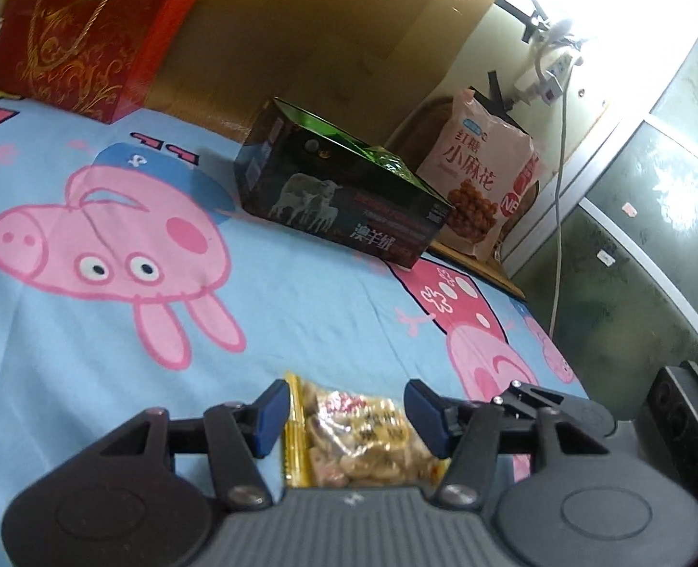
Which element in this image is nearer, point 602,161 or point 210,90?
point 210,90

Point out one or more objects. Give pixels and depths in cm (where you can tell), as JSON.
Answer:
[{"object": "dark open box", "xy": [345, 205], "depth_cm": 30.4}, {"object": "pink snack bag", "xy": [488, 186], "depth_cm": 51.2}, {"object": "blue cartoon-pig bedsheet", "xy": [296, 311], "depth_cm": 21.8}, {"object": "glass cabinet", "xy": [633, 263]}]

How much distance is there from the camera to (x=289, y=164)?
26.2 centimetres

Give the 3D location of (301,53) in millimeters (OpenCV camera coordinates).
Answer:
(-61, -296, 388)

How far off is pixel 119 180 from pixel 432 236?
0.30 meters

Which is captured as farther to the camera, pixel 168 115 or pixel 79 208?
pixel 168 115

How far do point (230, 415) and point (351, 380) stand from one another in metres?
0.12

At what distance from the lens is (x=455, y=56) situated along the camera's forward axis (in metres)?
0.43

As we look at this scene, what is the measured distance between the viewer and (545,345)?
19.62 inches

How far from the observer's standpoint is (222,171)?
0.31 m

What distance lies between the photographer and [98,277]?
5.71 inches

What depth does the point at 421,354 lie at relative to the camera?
265 millimetres

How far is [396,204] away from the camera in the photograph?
0.32 metres

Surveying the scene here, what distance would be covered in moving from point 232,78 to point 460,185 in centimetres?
35.5

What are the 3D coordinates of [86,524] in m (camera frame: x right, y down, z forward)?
(-0.048, 0.042, 0.040)

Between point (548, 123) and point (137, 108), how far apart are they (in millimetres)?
686

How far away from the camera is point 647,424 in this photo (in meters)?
0.15

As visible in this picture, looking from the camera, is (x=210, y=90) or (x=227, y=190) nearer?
(x=227, y=190)
